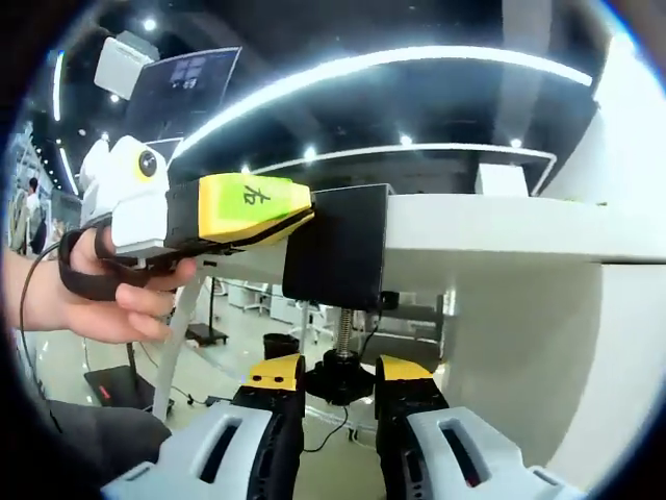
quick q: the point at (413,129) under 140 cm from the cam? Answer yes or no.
no
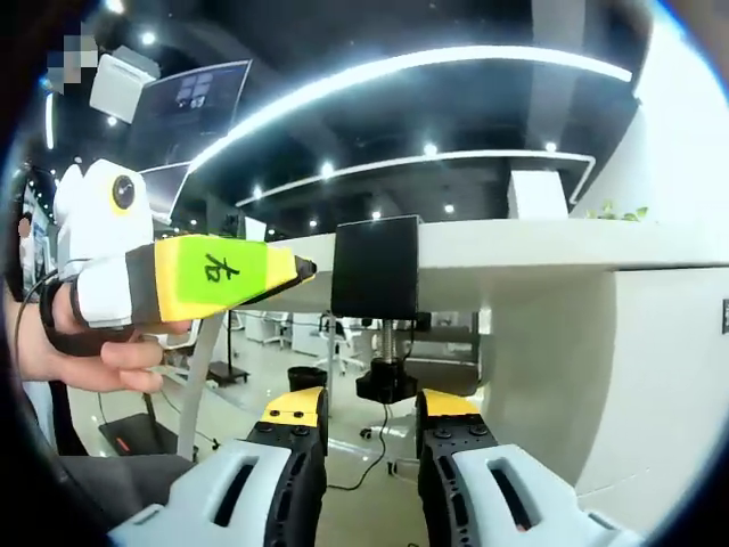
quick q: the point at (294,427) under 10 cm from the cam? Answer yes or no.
yes
